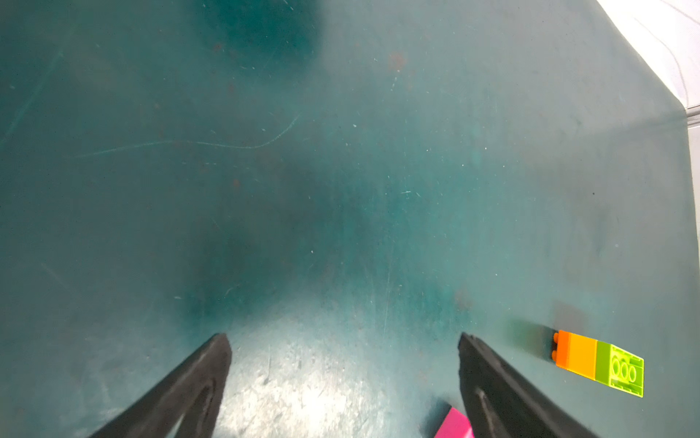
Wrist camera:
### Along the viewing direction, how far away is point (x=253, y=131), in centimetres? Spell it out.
fourteen centimetres

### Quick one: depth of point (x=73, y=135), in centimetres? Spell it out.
eleven centimetres

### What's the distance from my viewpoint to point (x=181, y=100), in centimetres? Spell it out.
thirteen centimetres

